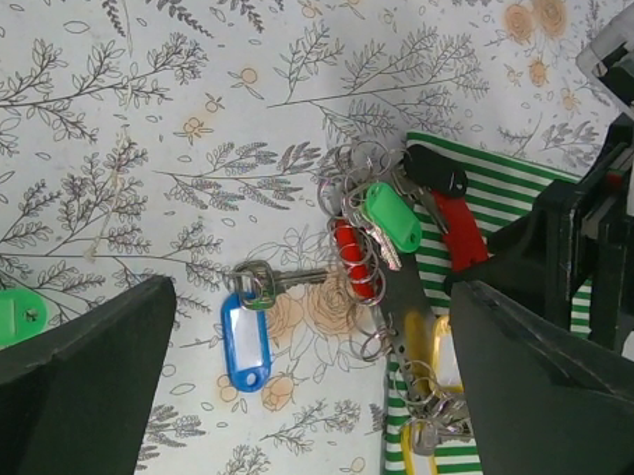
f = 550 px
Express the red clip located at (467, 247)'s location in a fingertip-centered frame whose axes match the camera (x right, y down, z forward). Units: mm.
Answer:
(91, -4, 180)
